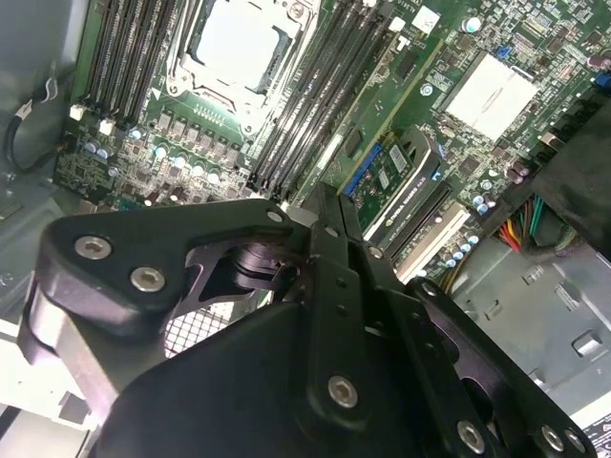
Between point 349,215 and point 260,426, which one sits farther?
point 349,215

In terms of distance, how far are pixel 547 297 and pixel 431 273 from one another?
101 mm

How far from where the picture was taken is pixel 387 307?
0.332 feet

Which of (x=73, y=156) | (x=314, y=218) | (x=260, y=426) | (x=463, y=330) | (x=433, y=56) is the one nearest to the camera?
(x=260, y=426)

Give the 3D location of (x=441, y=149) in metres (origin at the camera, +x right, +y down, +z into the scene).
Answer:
(0.098, -0.055, 0.270)

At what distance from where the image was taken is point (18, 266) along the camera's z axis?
0.21m

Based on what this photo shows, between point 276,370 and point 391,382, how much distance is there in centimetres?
2.7

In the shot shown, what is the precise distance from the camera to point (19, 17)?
0.612 ft

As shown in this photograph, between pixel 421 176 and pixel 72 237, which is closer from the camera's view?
pixel 72 237

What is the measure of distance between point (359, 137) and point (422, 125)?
0.04 m

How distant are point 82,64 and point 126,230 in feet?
0.74

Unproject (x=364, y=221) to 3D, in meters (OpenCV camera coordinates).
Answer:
(0.037, -0.003, 0.235)

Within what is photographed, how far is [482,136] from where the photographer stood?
266mm

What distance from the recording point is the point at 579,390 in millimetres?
198

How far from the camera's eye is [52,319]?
0.237ft

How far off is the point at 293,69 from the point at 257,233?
169 mm

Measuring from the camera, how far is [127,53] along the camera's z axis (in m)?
0.24

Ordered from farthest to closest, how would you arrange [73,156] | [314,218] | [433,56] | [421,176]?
[73,156] > [433,56] > [421,176] > [314,218]

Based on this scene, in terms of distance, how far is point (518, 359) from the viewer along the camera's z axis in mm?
237

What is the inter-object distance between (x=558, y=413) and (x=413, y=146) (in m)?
0.16

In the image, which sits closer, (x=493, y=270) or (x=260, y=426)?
(x=260, y=426)

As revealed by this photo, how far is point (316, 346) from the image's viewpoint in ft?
0.23

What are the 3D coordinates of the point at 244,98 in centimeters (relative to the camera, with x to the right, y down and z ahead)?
(-3.9, -8.5, 25.2)
